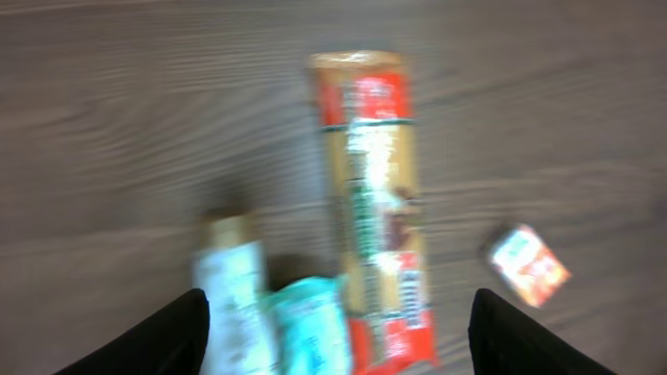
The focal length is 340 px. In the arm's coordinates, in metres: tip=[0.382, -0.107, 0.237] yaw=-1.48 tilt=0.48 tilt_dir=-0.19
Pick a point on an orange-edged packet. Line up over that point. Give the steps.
Orange-edged packet: pixel (524, 260)
Going straight down, the gripper lands at: (299, 223)
Gap right in the picture ≈ 0.226 m
Gap up in the picture ≈ -0.038 m
Picture right, in the arm's axes = (cos(yaw), sin(yaw)) = (cos(-1.48), sin(-1.48)) = (0.091, -0.996)
Picture up, in the arm's axes = (-sin(yaw), cos(yaw)) = (0.996, 0.091)
Move = gap right × picture right + gap up × picture up = 0.226 × (0.091, -0.996) + (-0.038) × (0.996, 0.091) = (-0.017, -0.229) m
Target = tip + move = (0.382, -0.107) + (-0.017, -0.229) = (0.365, -0.336) m
Distance to move = √((-0.017)² + (-0.229)²) = 0.230 m
Lined up to begin with (within 0.02 m)? 0.230 ≥ 0.02, so no
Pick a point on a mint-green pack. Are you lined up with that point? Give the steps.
Mint-green pack: pixel (306, 308)
Going straight down, the gripper lands at: (299, 223)
Gap right in the picture ≈ 0.006 m
Gap up in the picture ≈ -0.076 m
Picture right, in the arm's axes = (cos(yaw), sin(yaw)) = (cos(-1.48), sin(-1.48)) = (0.091, -0.996)
Picture up, in the arm's axes = (-sin(yaw), cos(yaw)) = (0.996, 0.091)
Move = gap right × picture right + gap up × picture up = 0.006 × (0.091, -0.996) + (-0.076) × (0.996, 0.091) = (-0.075, -0.013) m
Target = tip + move = (0.382, -0.107) + (-0.075, -0.013) = (0.307, -0.120) m
Distance to move = √((-0.075)² + (-0.013)²) = 0.076 m
Lined up (within 0.02 m)? 0.076 ≥ 0.02, so no
